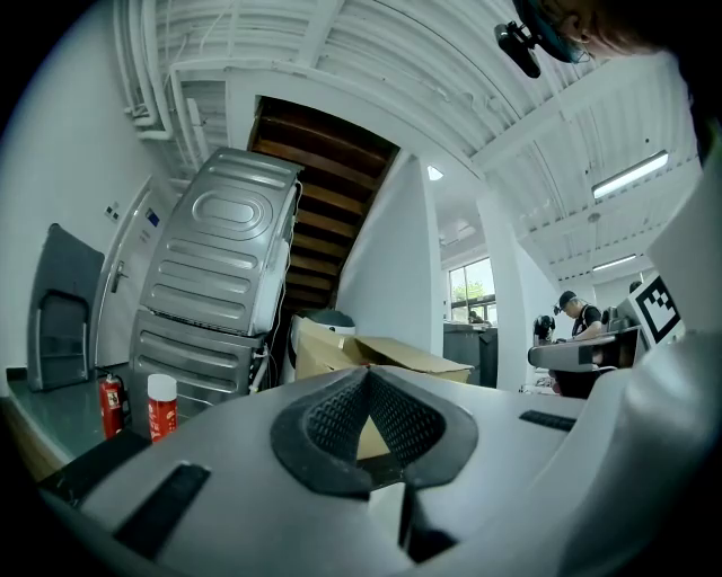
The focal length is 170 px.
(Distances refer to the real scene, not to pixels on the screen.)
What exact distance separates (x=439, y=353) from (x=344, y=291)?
1581mm

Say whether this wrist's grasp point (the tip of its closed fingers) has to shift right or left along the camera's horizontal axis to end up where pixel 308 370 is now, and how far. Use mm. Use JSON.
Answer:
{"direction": "left", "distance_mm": 177}

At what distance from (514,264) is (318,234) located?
193.1cm

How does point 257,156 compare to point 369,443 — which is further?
point 257,156

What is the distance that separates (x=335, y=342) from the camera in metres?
0.879

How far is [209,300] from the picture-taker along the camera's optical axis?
477mm

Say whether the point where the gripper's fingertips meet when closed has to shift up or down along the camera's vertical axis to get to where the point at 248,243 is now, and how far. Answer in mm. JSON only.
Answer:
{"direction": "up", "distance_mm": 217}

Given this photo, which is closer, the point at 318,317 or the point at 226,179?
the point at 226,179

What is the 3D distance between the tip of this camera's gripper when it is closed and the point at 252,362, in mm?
620

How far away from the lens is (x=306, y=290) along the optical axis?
2.279 meters

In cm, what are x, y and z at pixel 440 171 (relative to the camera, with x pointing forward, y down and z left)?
(131.8, -105.6, -70.8)

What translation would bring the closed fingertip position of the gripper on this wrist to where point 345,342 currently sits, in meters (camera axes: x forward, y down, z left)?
(0.801, 0.256, 0.106)

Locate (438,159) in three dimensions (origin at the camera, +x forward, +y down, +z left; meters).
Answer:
(1.203, -1.098, -0.645)

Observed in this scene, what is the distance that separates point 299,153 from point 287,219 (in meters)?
0.956

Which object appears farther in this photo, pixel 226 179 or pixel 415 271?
pixel 415 271

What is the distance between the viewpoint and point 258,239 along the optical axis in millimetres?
600

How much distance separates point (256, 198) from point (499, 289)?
1.796 meters

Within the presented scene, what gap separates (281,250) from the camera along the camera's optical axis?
762 millimetres

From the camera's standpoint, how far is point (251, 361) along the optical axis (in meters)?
0.510

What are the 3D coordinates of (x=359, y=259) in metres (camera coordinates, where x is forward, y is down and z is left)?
(1.974, -0.310, 0.050)

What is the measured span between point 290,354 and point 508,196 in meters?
2.887

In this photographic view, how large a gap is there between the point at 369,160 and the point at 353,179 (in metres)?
0.226

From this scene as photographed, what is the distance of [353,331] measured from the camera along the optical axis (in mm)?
1395

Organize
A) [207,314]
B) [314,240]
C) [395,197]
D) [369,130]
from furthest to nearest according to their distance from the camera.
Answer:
1. [314,240]
2. [395,197]
3. [369,130]
4. [207,314]

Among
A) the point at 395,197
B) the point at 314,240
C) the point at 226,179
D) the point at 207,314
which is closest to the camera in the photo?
the point at 207,314

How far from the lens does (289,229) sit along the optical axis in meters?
0.860

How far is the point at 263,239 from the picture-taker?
1.994 ft
